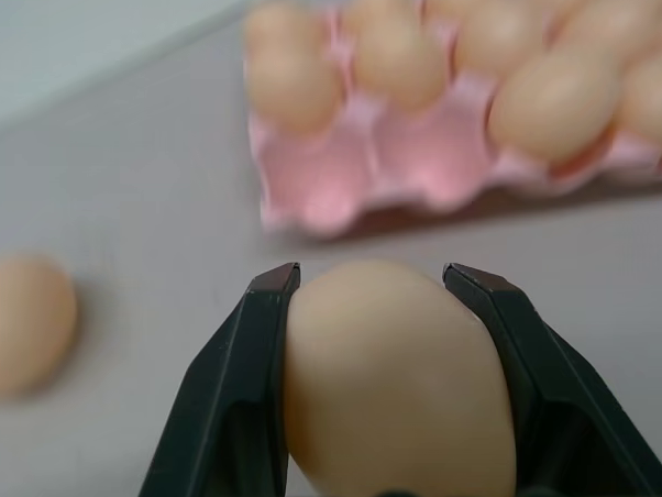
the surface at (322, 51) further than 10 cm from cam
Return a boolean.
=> true
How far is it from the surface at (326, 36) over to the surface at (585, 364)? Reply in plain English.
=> That's roughly 18.8 cm.
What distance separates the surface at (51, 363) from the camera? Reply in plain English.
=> That's 13.9 cm.
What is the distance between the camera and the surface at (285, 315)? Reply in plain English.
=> Maybe 7.6 cm.
